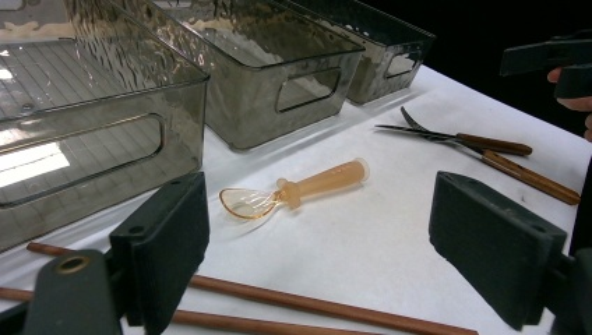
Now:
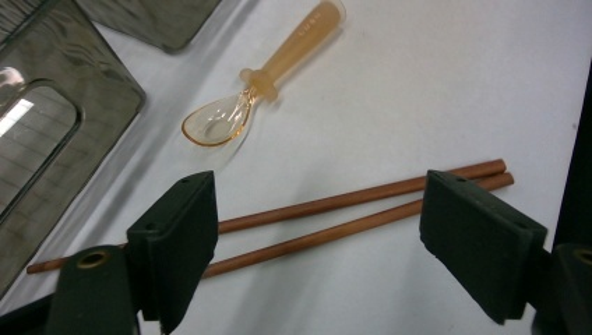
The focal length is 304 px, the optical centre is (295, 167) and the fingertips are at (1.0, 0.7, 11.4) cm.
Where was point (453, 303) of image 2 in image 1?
out of view
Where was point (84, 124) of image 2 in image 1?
[147, 163]
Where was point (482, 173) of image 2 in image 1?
out of view
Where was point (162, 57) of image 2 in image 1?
[225, 150]
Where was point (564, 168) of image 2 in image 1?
out of view
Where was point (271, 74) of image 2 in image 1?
[301, 189]
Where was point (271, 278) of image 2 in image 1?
out of view
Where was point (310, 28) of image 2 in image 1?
[340, 172]
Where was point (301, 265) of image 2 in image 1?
out of view
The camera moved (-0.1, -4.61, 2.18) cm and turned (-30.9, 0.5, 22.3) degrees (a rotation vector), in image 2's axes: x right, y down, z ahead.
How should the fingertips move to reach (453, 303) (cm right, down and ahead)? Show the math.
In image 1: out of view, so can't triangulate
Depth by eye ≈ 14.5 cm
Right of the camera = (x − centre x) × depth / focal length = (453 − 295) × 14.5 / 304 = 7.5 cm
Down from the camera = (y − centre y) × depth / focal length = (303 − 167) × 14.5 / 304 = 6.5 cm
Offset = (right, down, depth) − fingertips = (7.5, 6.5, 14.5) − (1.0, 0.7, 11.4) = (6.5, 5.8, 3.1) cm
Between the fingers? no
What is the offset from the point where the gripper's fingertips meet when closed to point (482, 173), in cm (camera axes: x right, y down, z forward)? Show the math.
In image 1: out of view, so can't triangulate
Depth by eye ≈ 16.5 cm
Right of the camera = (x − centre x) × depth / focal length = (482 − 295) × 16.5 / 304 = 10.1 cm
Down from the camera = (y − centre y) × depth / focal length = (173 − 167) × 16.5 / 304 = 0.3 cm
Offset = (right, down, depth) − fingertips = (10.1, 0.3, 16.5) − (1.0, 0.7, 11.4) = (9.1, -0.4, 5.1) cm
Between the fingers? no
